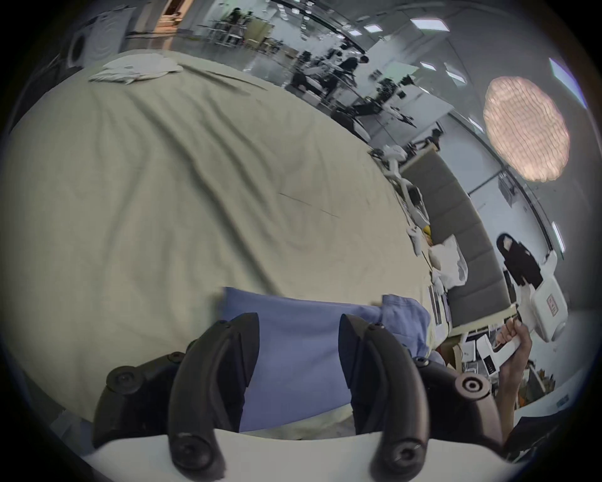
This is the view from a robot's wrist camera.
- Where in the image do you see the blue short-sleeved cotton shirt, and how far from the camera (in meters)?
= (303, 356), 0.183 metres
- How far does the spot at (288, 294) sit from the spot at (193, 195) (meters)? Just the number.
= 0.179
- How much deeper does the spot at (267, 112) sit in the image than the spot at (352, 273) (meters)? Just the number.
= 0.115
